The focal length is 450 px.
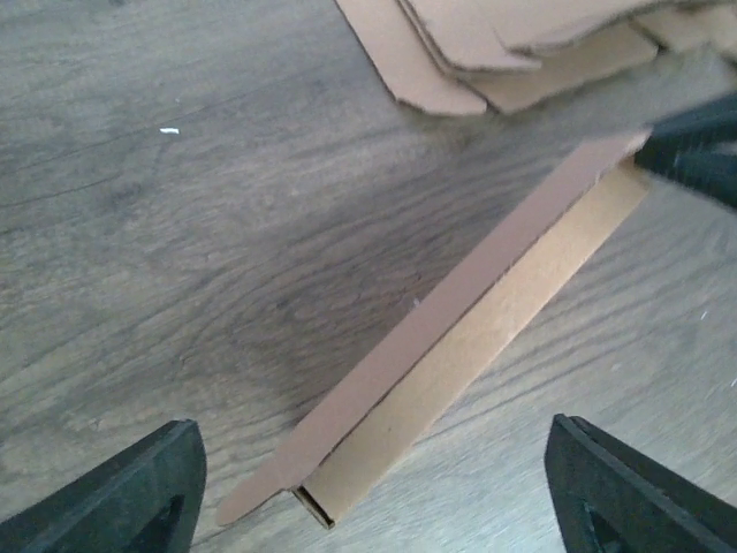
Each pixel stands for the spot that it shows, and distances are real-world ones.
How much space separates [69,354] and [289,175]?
0.631 feet

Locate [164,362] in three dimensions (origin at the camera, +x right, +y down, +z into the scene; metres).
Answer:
(-0.137, 0.053, 0.293)

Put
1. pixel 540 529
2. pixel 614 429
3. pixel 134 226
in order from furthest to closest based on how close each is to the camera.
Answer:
pixel 134 226, pixel 614 429, pixel 540 529

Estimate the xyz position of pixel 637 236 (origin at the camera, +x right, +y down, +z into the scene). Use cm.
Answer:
(20.4, -3.4, 34.5)

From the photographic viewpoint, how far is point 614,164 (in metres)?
0.188

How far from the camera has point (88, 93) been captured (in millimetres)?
354

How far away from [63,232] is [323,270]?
0.610 feet

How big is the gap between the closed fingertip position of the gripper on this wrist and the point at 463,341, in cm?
9.2

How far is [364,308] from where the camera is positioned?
0.314m

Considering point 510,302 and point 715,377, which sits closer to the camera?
point 510,302

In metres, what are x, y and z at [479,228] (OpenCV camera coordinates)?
(0.080, -0.039, 0.339)

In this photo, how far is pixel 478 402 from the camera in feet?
0.980

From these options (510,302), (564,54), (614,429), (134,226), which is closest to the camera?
(510,302)

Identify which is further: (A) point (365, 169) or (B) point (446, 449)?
(A) point (365, 169)

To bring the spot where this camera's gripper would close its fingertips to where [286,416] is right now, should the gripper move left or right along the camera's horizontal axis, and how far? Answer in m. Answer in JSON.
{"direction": "left", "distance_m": 0.056}

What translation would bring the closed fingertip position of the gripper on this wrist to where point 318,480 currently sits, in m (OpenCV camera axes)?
(-0.022, 0.043, 0.078)

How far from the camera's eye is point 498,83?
14.51 inches

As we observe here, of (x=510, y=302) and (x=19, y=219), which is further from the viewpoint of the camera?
(x=19, y=219)

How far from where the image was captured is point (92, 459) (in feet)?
0.894

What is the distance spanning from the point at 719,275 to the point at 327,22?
1.246 feet

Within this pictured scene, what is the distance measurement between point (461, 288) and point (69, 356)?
258mm

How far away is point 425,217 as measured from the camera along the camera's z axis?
0.339 meters

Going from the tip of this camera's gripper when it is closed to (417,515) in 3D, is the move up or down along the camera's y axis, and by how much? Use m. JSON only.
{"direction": "down", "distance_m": 0.109}

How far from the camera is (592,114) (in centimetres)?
37.9

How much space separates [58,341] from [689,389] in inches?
16.87

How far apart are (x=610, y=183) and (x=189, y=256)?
0.264 meters

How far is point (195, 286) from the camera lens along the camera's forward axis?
0.311 meters
